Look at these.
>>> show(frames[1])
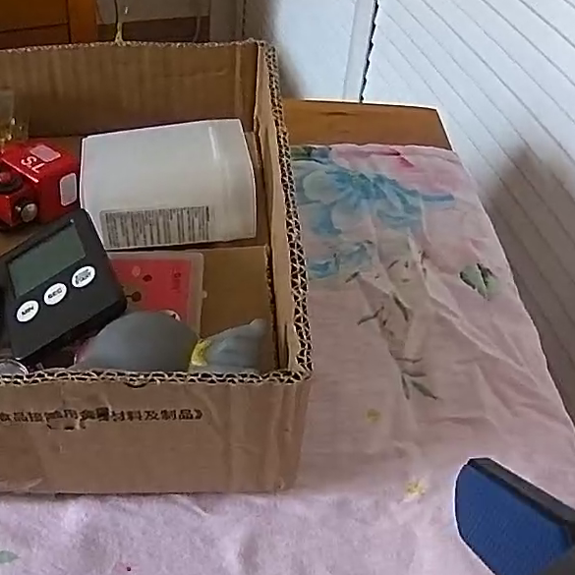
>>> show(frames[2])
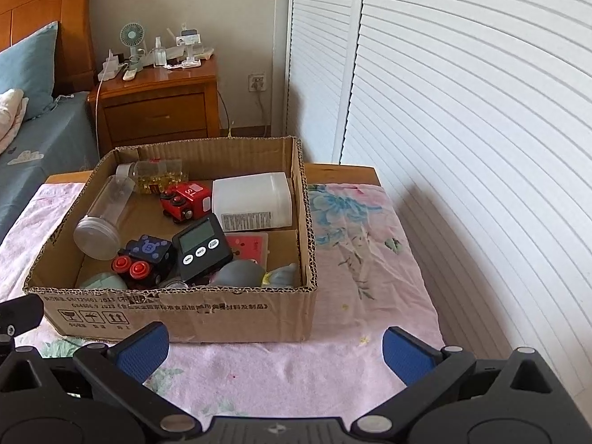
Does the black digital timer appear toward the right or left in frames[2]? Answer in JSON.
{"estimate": "left"}
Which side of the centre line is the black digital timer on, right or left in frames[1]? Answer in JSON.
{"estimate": "left"}
